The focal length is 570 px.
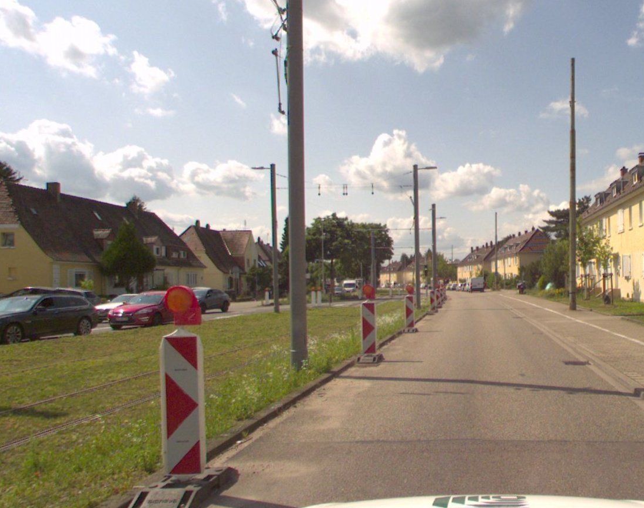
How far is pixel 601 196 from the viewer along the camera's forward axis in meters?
42.6

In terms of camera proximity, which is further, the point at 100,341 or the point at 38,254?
the point at 38,254

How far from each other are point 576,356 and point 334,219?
6206 centimetres

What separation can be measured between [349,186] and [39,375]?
78.3ft

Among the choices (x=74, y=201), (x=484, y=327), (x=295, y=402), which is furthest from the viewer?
(x=74, y=201)

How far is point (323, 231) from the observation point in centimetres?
6332

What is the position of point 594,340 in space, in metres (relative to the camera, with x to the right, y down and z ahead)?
(6.39, 2.00, 12.20)

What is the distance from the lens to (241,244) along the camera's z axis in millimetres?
84837

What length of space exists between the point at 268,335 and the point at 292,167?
10405mm

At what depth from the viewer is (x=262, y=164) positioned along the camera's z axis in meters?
35.7

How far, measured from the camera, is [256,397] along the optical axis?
7246 millimetres

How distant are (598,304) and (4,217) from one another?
41.9 metres

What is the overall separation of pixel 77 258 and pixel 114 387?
42.1 m

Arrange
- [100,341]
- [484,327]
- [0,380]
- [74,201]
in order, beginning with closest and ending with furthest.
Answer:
[0,380]
[484,327]
[100,341]
[74,201]

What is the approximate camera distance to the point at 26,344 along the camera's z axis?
17541 millimetres

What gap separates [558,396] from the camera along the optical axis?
22.0ft

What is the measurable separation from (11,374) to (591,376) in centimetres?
1096

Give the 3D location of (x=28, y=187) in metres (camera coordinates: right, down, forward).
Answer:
(-21.68, -5.03, 52.89)

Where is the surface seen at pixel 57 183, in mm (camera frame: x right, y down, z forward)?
(-20433, -5652, 54836)

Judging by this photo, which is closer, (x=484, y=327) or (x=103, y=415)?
(x=103, y=415)

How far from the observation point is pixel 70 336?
19622 mm

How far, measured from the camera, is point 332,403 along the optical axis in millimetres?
7250
